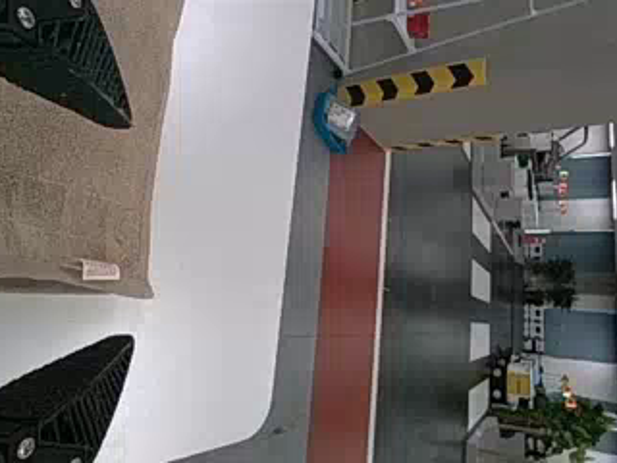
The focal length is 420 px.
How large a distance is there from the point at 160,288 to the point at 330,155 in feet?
7.010

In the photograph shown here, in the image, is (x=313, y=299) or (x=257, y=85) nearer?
(x=257, y=85)

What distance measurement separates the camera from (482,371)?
22.888 feet

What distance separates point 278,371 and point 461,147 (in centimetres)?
479.9

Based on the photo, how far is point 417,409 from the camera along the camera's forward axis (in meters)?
3.836

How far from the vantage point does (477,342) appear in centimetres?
653.6

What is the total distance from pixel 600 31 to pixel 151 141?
213.4 cm

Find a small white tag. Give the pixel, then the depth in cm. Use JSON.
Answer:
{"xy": [99, 269], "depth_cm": 27.2}

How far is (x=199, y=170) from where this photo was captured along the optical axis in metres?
0.385

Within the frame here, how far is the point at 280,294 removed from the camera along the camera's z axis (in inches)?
19.16

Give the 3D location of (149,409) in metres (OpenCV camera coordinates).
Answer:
(-0.127, 0.142, 0.328)

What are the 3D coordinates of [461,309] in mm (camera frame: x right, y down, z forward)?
(2011, 1028, 5556)

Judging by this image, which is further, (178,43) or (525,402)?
(525,402)

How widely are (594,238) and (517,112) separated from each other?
12690mm

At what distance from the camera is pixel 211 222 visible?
1.298 ft

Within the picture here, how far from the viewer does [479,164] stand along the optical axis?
6.514m

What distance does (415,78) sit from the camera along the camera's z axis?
218.2cm

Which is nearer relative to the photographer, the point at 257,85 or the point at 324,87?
the point at 257,85
